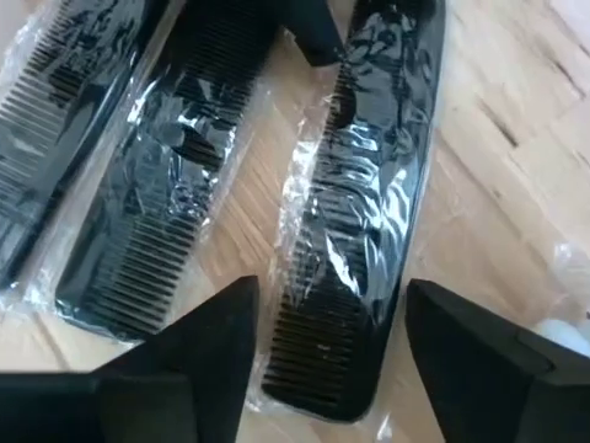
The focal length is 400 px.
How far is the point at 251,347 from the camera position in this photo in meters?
0.10

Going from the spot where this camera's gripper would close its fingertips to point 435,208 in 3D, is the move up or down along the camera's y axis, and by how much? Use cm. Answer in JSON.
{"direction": "up", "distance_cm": 2.2}

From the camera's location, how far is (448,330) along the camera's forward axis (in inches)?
3.19

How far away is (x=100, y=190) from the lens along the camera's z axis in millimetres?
99

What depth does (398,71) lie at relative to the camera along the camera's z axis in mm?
101

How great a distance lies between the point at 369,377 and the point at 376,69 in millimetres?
75

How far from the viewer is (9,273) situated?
0.318 ft

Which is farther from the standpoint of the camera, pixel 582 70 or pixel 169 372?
pixel 582 70

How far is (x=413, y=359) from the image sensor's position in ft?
0.32

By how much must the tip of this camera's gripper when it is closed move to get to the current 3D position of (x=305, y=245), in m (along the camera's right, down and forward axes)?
(-0.008, -0.013, -0.013)

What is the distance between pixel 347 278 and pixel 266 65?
57 mm

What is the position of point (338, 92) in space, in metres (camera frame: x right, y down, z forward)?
(0.011, -0.032, 0.101)

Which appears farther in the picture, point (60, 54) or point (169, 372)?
point (60, 54)

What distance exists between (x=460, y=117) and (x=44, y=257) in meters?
0.11

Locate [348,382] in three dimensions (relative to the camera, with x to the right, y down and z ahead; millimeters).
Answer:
(12, 37, 92)

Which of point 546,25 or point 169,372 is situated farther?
point 546,25

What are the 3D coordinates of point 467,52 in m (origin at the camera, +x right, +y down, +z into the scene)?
(0.046, -0.045, 0.105)

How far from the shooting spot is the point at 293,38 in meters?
0.10

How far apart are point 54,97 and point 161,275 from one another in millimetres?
53

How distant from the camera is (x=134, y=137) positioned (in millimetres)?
100

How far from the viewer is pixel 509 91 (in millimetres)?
105

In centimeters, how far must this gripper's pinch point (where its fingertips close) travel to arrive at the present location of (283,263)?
2.1

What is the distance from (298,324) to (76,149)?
0.07 m

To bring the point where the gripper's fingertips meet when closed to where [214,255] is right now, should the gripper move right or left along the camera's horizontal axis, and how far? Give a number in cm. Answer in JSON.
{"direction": "left", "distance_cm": 3.0}

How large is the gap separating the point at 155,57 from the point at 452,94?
0.08m
